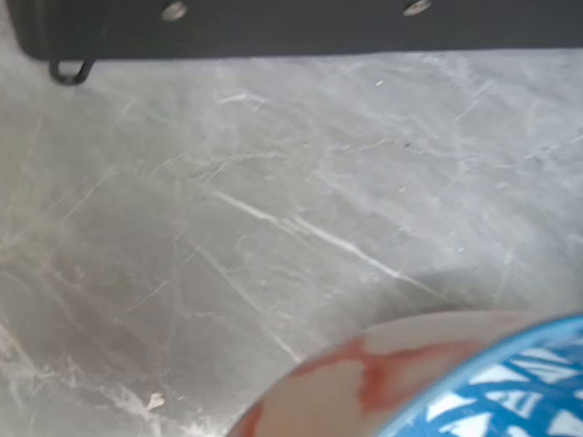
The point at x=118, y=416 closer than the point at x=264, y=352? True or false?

True

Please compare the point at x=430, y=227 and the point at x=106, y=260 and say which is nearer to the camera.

The point at x=106, y=260

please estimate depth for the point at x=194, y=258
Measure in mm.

~218 millimeters

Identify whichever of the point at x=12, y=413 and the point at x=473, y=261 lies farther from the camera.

The point at x=473, y=261

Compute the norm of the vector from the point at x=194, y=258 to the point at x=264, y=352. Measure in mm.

~51 millimeters

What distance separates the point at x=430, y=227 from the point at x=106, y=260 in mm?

~161 millimeters

